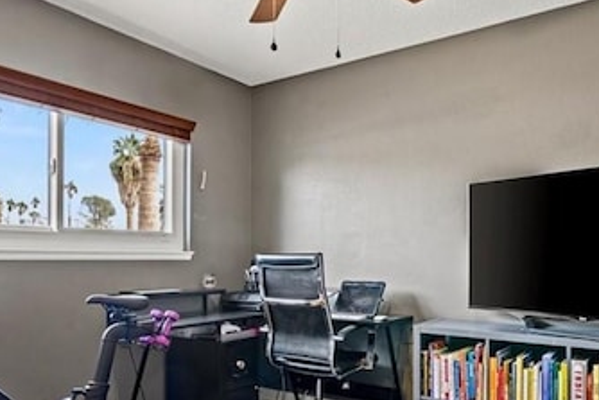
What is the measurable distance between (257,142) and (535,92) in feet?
6.45

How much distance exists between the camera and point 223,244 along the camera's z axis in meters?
3.83

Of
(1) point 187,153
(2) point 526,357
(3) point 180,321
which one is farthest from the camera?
(1) point 187,153

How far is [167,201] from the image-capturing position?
11.6 feet

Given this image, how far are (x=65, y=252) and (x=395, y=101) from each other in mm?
2189

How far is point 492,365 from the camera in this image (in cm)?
257

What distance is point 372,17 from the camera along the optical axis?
301 cm

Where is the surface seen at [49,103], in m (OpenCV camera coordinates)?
(-1.29, -0.49, 2.74)

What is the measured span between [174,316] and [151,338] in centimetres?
14

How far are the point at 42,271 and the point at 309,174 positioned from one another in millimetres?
1894

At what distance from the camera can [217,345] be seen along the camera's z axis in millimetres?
2944

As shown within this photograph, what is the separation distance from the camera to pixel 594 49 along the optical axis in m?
2.86

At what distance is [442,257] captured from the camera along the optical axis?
3234mm

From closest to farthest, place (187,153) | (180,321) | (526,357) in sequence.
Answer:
(526,357)
(180,321)
(187,153)

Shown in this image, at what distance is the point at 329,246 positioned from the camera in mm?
3697

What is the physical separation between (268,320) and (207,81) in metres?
1.75

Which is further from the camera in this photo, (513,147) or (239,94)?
(239,94)

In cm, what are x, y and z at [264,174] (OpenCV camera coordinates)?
(-27, -18, 407)

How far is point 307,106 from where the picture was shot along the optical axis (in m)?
3.89

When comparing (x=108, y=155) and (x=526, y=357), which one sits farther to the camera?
(x=108, y=155)

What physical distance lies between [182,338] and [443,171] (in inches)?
72.9

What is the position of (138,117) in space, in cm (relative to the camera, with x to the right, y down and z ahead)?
(-96, -49, 320)

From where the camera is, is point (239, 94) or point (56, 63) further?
point (239, 94)
